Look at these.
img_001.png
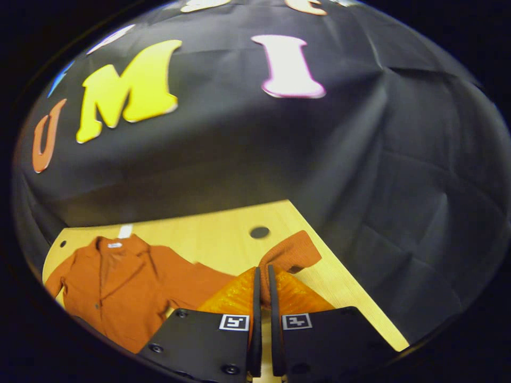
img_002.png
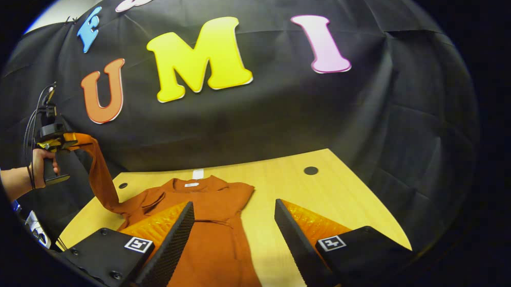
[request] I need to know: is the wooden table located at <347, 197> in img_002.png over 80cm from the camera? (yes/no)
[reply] No
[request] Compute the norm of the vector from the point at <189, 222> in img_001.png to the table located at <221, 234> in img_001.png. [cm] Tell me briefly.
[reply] My estimate is 13.2cm.
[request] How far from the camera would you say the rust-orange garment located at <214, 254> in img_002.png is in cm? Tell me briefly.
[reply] The rust-orange garment located at <214, 254> in img_002.png sits about 29.2cm away.
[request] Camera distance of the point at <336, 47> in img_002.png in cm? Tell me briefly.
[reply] Close to 48.9cm.
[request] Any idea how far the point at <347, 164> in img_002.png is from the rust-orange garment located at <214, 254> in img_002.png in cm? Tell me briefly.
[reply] Best guess: 74.4cm.
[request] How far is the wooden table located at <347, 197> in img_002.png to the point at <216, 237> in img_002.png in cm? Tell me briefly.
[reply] I get 38.6cm.
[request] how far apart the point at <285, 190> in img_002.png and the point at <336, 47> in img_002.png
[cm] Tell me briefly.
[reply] Straight line: 63.8cm.
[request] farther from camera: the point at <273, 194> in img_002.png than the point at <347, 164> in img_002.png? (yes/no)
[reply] No
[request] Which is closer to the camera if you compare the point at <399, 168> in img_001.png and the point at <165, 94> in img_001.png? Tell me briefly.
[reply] The point at <165, 94> in img_001.png is closer to the camera.
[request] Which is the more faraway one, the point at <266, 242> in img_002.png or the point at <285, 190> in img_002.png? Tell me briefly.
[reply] The point at <285, 190> in img_002.png sits farther back.
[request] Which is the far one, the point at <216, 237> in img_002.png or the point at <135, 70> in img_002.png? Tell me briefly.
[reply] the point at <135, 70> in img_002.png
